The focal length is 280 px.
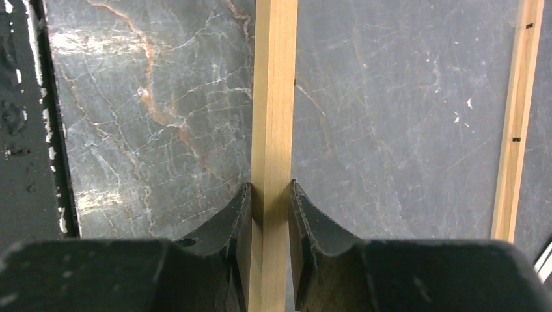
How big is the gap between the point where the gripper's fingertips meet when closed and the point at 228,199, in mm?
57

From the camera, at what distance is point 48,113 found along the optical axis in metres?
0.15

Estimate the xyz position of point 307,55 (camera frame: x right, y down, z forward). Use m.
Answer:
(0.025, -0.076, 0.209)

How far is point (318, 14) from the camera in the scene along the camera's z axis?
0.687 feet

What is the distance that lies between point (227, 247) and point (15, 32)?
164 millimetres

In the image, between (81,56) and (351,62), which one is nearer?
(81,56)

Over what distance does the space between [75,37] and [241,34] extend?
95 millimetres

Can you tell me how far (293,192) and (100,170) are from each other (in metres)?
0.12

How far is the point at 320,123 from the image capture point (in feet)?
0.72

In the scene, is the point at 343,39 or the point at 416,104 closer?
the point at 343,39

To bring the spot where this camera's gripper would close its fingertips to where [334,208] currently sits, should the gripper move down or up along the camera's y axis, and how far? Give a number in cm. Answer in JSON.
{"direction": "down", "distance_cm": 2.6}

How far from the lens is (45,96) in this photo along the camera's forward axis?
14.9 cm

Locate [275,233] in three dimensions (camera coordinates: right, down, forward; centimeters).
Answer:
(0.0, 3.9, 14.1)

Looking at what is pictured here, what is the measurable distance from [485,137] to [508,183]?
0.06 meters

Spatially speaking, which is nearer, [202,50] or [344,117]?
[202,50]

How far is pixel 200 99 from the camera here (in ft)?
0.60

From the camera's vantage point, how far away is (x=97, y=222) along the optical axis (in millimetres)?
165

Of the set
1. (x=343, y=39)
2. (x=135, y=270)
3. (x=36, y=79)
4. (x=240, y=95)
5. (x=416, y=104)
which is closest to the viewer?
(x=135, y=270)

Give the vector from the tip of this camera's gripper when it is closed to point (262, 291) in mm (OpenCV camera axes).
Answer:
(-4, 50, -11)

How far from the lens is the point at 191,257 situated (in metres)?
0.04

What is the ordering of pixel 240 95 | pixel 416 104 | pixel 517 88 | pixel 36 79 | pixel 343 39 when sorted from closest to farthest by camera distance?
pixel 36 79, pixel 240 95, pixel 343 39, pixel 416 104, pixel 517 88

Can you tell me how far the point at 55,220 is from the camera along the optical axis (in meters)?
0.16

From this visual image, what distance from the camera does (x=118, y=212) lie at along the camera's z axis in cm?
16.9

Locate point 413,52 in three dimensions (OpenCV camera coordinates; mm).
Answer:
(124, -94, 251)

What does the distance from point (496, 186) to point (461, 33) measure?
18.0 centimetres

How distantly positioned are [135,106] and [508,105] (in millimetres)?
376

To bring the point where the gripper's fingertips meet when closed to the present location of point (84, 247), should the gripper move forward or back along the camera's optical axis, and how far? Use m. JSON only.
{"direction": "back", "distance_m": 0.116}
